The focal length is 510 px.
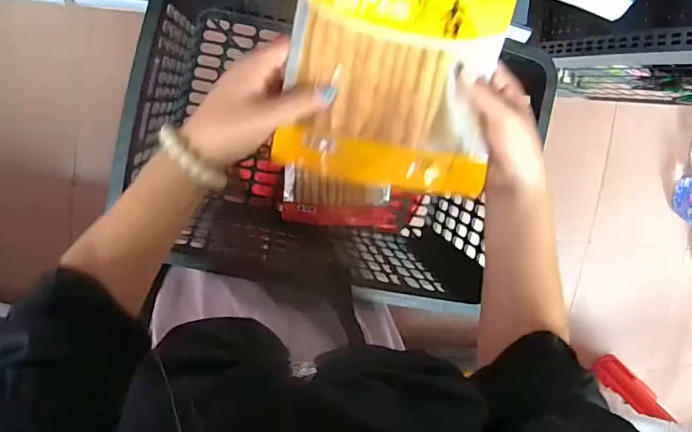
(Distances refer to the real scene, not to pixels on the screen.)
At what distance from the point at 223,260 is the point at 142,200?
259mm

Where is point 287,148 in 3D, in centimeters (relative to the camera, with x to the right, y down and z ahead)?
(-4.5, -5.1, 38.4)

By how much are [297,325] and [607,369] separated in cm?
156.2

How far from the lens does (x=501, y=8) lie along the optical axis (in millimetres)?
363

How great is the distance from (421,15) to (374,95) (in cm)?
6.9

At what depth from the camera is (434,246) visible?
2.858 ft

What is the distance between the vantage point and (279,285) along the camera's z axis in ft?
1.835

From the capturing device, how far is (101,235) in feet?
1.082

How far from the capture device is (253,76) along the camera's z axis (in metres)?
0.360

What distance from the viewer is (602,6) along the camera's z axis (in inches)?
21.64

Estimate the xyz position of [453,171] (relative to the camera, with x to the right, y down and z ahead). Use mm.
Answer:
(83, -34, 390)

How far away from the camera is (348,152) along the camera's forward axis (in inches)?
14.86

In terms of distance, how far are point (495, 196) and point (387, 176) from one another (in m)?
0.101

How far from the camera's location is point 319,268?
2.037ft

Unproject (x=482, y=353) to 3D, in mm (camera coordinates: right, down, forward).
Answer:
(120, 123, 430)

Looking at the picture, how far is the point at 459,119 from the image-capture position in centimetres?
38.4
